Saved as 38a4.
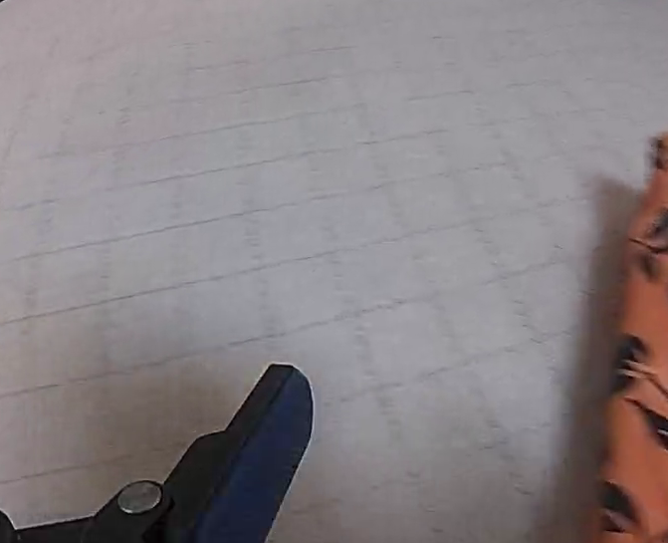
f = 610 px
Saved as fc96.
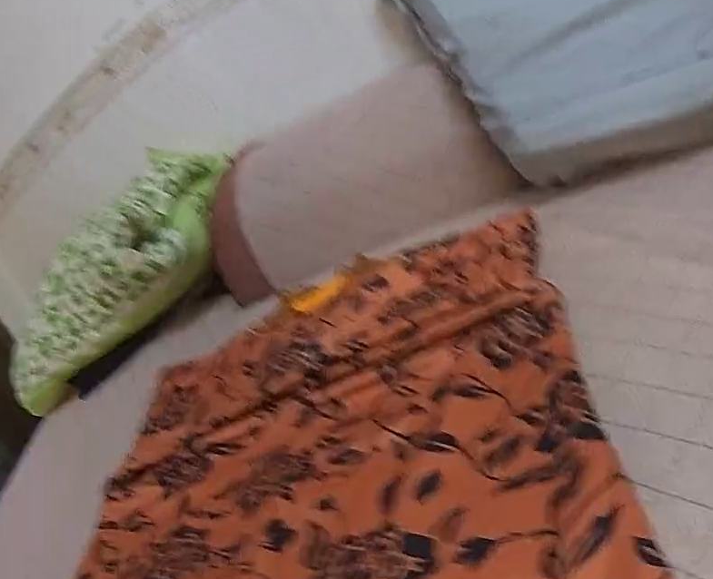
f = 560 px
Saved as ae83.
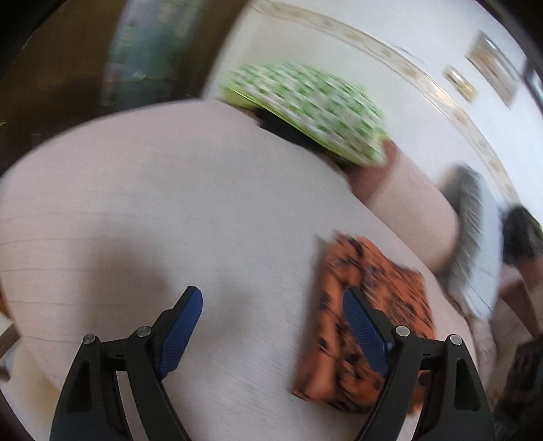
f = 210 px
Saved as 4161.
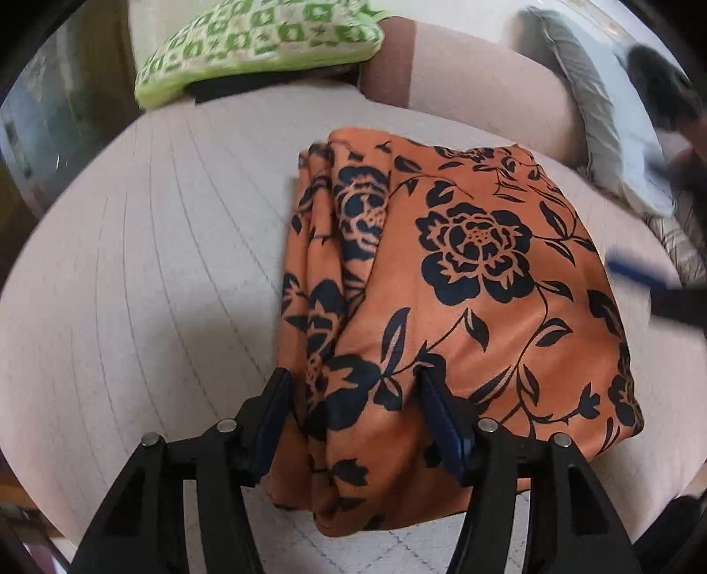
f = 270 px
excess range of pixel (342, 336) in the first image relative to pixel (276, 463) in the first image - 0.14 metres.
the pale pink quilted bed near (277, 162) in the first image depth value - 0.31 metres.
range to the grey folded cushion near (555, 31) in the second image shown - 0.59 metres.
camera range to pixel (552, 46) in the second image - 0.59 metres.
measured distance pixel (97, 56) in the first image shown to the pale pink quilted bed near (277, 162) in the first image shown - 0.18 metres.
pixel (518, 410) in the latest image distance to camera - 0.09 metres.
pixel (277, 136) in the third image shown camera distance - 0.56 metres.
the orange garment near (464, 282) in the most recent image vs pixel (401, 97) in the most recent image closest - The orange garment near (464, 282) in the most recent image.
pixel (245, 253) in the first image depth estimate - 0.27 metres.
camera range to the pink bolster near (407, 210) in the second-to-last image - 0.52 metres.
